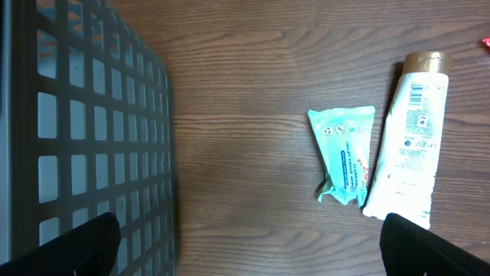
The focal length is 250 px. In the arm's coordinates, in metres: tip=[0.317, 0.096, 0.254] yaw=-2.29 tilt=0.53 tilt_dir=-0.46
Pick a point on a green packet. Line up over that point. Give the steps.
Green packet: pixel (341, 125)
Spot straight below the gripper: (272, 173)
Gap right in the picture ≈ 0.088 m
Gap up in the picture ≈ 0.065 m
Picture right, in the arm's axes = (cos(yaw), sin(yaw)) = (cos(-2.29), sin(-2.29)) = (-0.659, -0.752)
Picture up, in the arm's axes = (-sin(yaw), cos(yaw)) = (0.752, -0.659)
Move = gap right × picture right + gap up × picture up = 0.088 × (-0.659, -0.752) + 0.065 × (0.752, -0.659) = (-0.009, -0.109) m
New position = tip + move = (0.317, 0.096) + (-0.009, -0.109) = (0.308, -0.013) m
Distance to move = √((-0.009)² + (-0.109)²) = 0.109 m
Lined up already (within 0.02 m)? 0.109 ≥ 0.02, so no
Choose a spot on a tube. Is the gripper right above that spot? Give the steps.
Tube: pixel (400, 195)
Spot straight below the gripper: (272, 173)
Gap right in the picture ≈ 0.160 m
Gap up in the picture ≈ -0.022 m
Picture right, in the arm's axes = (cos(yaw), sin(yaw)) = (cos(-2.29), sin(-2.29)) = (-0.659, -0.752)
Picture up, in the arm's axes = (-sin(yaw), cos(yaw)) = (0.752, -0.659)
Move = gap right × picture right + gap up × picture up = 0.160 × (-0.659, -0.752) + (-0.022) × (0.752, -0.659) = (-0.122, -0.106) m
New position = tip + move = (0.317, 0.096) + (-0.122, -0.106) = (0.195, -0.010) m
Distance to move = √((-0.122)² + (-0.106)²) = 0.162 m
Lined up (within 0.02 m)? 0.162 ≥ 0.02, so no
